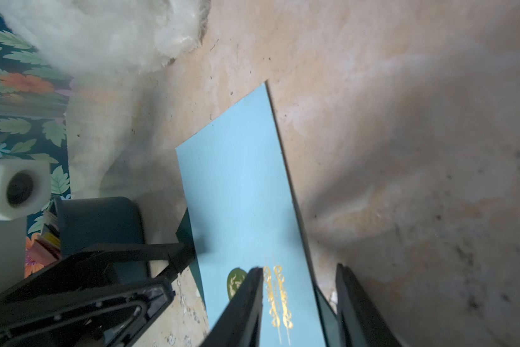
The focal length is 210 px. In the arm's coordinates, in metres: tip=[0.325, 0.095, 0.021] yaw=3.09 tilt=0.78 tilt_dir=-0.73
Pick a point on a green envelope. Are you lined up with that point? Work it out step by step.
Green envelope: at (325, 305)
Spot straight below the gripper: (313, 265)
Error right in the picture ≈ 0.007 m
Error up in the picture ≈ -0.016 m
Picture right, in the arm's axes = (cos(yaw), sin(yaw)) = (cos(3.09), sin(3.09)) = (-0.999, 0.052)
Picture up, in the arm's axes = (-sin(yaw), cos(yaw)) = (-0.052, -0.999)
Move = error right * picture right + error up * picture up = 0.007 * (-0.999, 0.052) + (-0.016) * (-0.052, -0.999) = (-0.006, 0.016) m
Target = tip + move = (0.325, 0.095) + (-0.006, 0.016) = (0.319, 0.111) m
Length of the move = sqrt((-0.006)^2 + 0.016^2) = 0.017 m
Lined up (within 0.02 m)? 0.017 < 0.02, so yes
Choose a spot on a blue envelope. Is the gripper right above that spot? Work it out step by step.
Blue envelope: at (243, 188)
Spot straight below the gripper: (313, 265)
Error right in the picture ≈ -0.053 m
Error up in the picture ≈ 0.033 m
Picture right, in the arm's axes = (cos(yaw), sin(yaw)) = (cos(3.09), sin(3.09)) = (-0.999, 0.052)
Picture up, in the arm's axes = (-sin(yaw), cos(yaw)) = (-0.052, -0.999)
Move = error right * picture right + error up * picture up = -0.053 * (-0.999, 0.052) + 0.033 * (-0.052, -0.999) = (0.051, -0.036) m
Target = tip + move = (0.325, 0.095) + (0.051, -0.036) = (0.376, 0.059) m
Length of the move = sqrt(0.051^2 + (-0.036)^2) = 0.062 m
Lined up (within 0.02 m)? 0.062 >= 0.02, so no
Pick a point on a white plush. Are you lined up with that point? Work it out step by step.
White plush: at (96, 17)
Spot straight below the gripper: (313, 265)
Error right in the picture ≈ -0.125 m
Error up in the picture ≈ 0.135 m
Picture right, in the arm's axes = (cos(yaw), sin(yaw)) = (cos(3.09), sin(3.09)) = (-0.999, 0.052)
Picture up, in the arm's axes = (-sin(yaw), cos(yaw)) = (-0.052, -0.999)
Move = error right * picture right + error up * picture up = -0.125 * (-0.999, 0.052) + 0.135 * (-0.052, -0.999) = (0.118, -0.141) m
Target = tip + move = (0.325, 0.095) + (0.118, -0.141) = (0.443, -0.046) m
Length of the move = sqrt(0.118^2 + (-0.141)^2) = 0.184 m
Lined up (within 0.02 m)? 0.184 >= 0.02, so no
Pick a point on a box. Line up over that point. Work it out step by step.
Box: at (103, 220)
Spot straight below the gripper: (313, 265)
Error right in the picture ≈ -0.229 m
Error up in the picture ≈ -0.010 m (measured in the arm's xy plane; from this camera angle, the point appears above the landing spot)
Picture right, in the arm's axes = (cos(yaw), sin(yaw)) = (cos(3.09), sin(3.09)) = (-0.999, 0.052)
Picture up, in the arm's axes = (-sin(yaw), cos(yaw)) = (-0.052, -0.999)
Move = error right * picture right + error up * picture up = -0.229 * (-0.999, 0.052) + (-0.010) * (-0.052, -0.999) = (0.229, -0.002) m
Target = tip + move = (0.325, 0.095) + (0.229, -0.002) = (0.554, 0.093) m
Length of the move = sqrt(0.229^2 + (-0.002)^2) = 0.229 m
Lined up before the move (within 0.02 m)? 0.229 >= 0.02, so no
